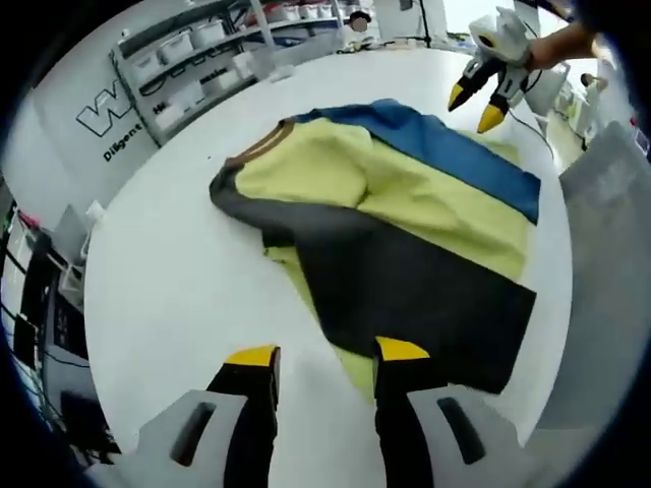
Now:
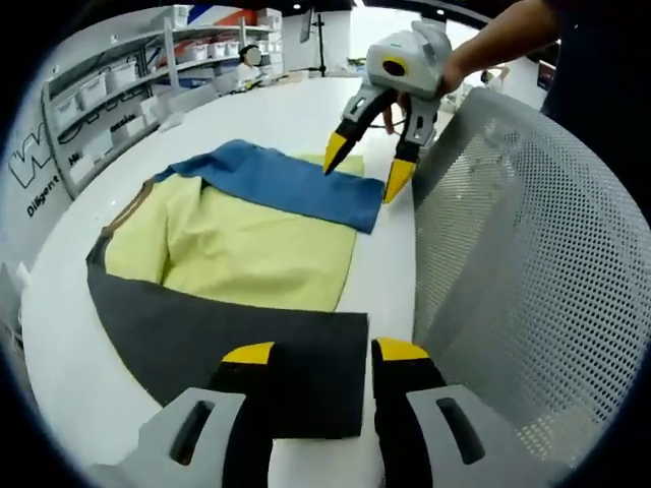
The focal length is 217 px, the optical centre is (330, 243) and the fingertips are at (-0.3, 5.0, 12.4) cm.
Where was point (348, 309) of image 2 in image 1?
[528, 286]
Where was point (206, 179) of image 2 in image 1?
[371, 130]
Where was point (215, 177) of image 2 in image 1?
[379, 130]
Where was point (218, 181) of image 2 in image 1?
[384, 135]
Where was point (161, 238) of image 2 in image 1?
[352, 169]
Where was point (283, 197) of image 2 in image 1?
[462, 170]
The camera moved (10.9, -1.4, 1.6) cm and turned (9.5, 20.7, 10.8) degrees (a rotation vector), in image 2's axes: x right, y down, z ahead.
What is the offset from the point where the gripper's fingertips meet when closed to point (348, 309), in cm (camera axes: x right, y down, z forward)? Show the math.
Same point in image 1: (528, 286)
Lens distortion: too large to triangulate
Depth by eye ≈ 15.4 cm
Right of the camera ≈ 1.3 cm
Down from the camera ≈ 4.9 cm
Offset = (right, down, depth) - fingertips = (1.3, 4.9, 15.4) - (-0.3, 5.0, 12.4) = (1.6, -0.1, 3.0) cm
Between the fingers? no
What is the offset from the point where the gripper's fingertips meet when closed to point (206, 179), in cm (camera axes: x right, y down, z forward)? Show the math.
Same point in image 1: (371, 130)
Lens distortion: too large to triangulate
Depth by eye ≈ 26.5 cm
Right of the camera ≈ -17.7 cm
Down from the camera ≈ -9.2 cm
Offset = (right, down, depth) - fingertips = (-17.7, -9.2, 26.5) - (-0.3, 5.0, 12.4) = (-17.4, -14.2, 14.1) cm
Between the fingers? no
